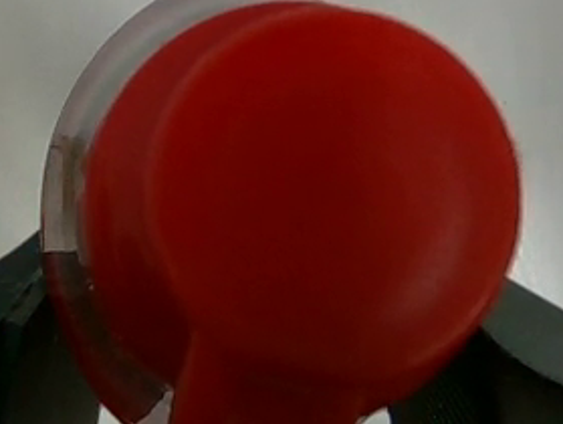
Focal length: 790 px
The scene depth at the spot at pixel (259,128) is 0.063 m.
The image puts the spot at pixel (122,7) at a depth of 0.303 m.
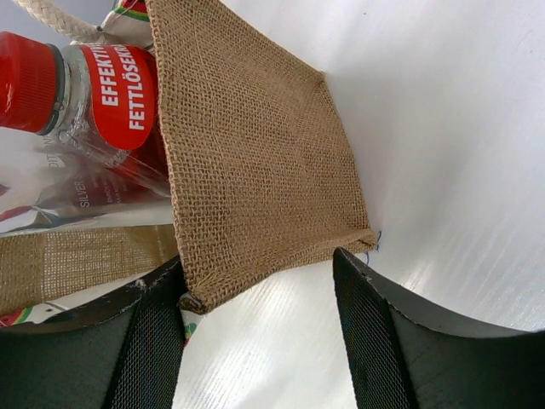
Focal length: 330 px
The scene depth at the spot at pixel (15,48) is 0.100 m.
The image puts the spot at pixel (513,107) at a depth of 0.186 m.
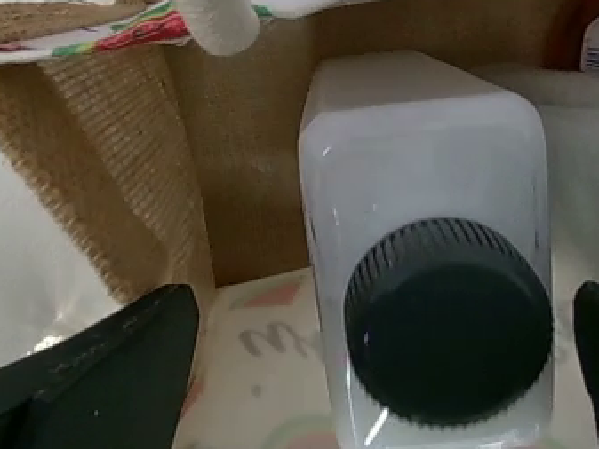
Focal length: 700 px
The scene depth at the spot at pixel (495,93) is 0.123 m.
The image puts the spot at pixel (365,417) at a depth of 0.135 m.
